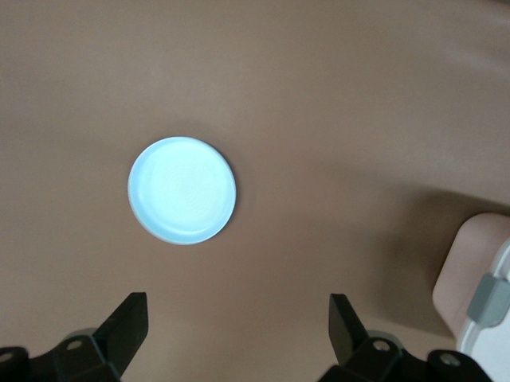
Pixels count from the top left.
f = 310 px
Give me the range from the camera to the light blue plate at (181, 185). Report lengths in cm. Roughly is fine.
54
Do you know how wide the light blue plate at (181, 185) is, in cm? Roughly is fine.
19
